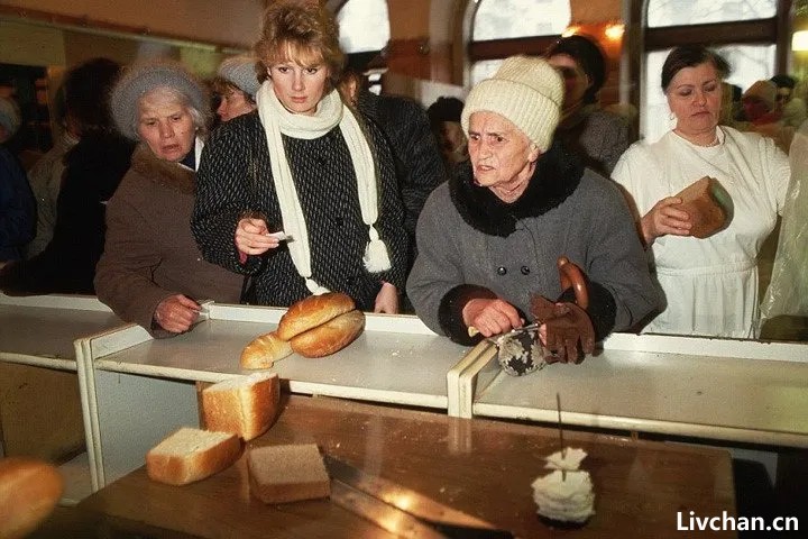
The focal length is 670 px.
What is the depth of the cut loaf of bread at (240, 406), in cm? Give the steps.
Edges: (200, 405), (281, 405)
Actual size ≈ 18.2 cm
Apparent size = 281 − 200 = 81 px
Depth = focal length × actual size / apparent size = 670 × 18.2 / 81 = 150.5 cm
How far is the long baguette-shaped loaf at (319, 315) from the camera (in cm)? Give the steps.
Edges: (276, 331), (350, 298)
Actual size ≈ 24.3 cm
Apparent size = √((350 − 276)² + (331 − 298)²) = 81 px
Depth = focal length × actual size / apparent size = 670 × 24.3 / 81 = 201.0 cm
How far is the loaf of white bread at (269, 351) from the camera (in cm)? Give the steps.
Edges: (243, 369), (285, 341)
Actual size ≈ 14.7 cm
Apparent size = √((285 − 243)² + (369 − 341)²) = 50 px
Depth = focal length × actual size / apparent size = 670 × 14.7 / 50 = 197.0 cm
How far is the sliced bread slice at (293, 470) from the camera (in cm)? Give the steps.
Edges: (248, 472), (328, 473)
Actual size ≈ 14.8 cm
Apparent size = √((328 − 248)² + (473 − 472)²) = 80 px
Depth = focal length × actual size / apparent size = 670 × 14.8 / 80 = 124.0 cm
